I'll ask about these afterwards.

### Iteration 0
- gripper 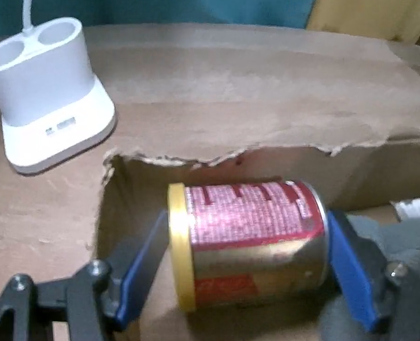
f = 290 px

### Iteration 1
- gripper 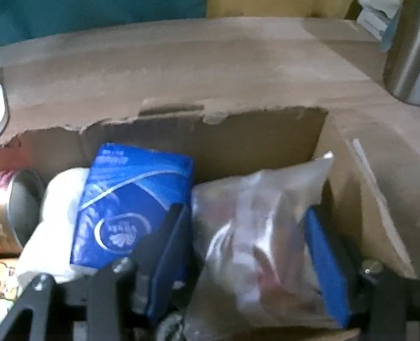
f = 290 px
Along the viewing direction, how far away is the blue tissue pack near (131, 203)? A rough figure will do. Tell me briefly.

13cm or so.

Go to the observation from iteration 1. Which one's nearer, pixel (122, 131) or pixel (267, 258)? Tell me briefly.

It looks like pixel (267, 258) is nearer.

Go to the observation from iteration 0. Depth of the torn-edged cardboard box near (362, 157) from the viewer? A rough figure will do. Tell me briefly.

Its depth is about 14cm.

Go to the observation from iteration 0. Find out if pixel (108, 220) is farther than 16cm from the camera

no

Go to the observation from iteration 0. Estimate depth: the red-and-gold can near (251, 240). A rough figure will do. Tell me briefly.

Roughly 10cm from the viewpoint.

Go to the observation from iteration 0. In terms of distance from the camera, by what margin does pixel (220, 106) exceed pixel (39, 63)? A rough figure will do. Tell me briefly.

7cm more distance.

